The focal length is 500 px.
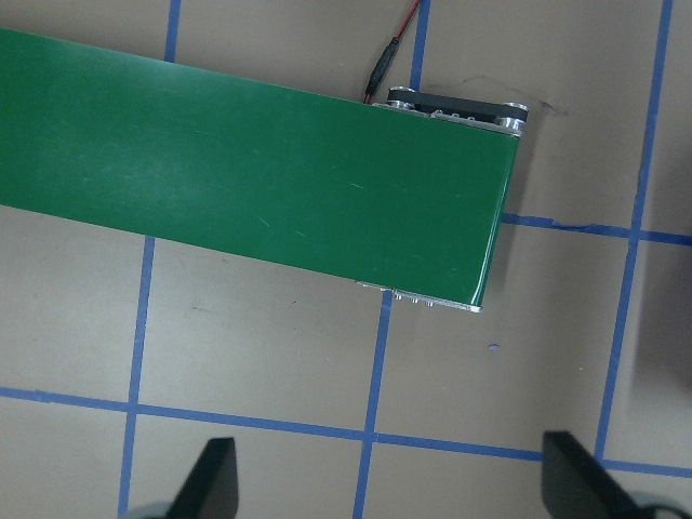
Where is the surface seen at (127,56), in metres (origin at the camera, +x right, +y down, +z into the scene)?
(-0.193, -0.171, 0.426)

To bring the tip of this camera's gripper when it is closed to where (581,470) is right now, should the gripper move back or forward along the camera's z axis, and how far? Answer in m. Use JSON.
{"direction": "back", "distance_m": 0.039}

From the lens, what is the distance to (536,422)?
0.51 metres

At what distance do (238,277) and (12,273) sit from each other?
0.757 feet

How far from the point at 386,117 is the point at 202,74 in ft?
0.53

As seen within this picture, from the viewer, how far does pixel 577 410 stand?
1.684 feet

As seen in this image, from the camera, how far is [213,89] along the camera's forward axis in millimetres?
427

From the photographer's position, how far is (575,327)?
508 millimetres

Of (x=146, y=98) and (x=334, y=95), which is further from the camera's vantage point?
(x=334, y=95)

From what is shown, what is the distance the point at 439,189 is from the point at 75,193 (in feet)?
1.03

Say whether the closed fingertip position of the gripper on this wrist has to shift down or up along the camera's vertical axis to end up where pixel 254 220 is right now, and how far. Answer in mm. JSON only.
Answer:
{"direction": "up", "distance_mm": 91}

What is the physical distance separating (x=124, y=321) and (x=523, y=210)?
1.375 feet

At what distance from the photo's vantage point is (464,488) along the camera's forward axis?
51.9cm

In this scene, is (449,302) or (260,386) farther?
(260,386)

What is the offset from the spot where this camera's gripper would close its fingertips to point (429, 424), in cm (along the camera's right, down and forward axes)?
(6.9, 11.3, 35.5)

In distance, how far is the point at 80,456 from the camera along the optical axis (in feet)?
1.70

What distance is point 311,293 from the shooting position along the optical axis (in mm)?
506

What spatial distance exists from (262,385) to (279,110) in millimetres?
273

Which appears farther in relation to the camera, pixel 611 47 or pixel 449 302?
pixel 611 47

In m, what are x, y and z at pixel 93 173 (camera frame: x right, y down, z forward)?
(-0.223, -0.071, 0.430)

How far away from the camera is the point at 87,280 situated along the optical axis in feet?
1.66

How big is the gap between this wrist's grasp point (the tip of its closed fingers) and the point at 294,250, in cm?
28.7

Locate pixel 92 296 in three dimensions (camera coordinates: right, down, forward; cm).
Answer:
(-26.4, 4.1, 50.7)

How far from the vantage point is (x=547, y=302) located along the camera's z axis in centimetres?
50.6

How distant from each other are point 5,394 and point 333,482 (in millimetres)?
352
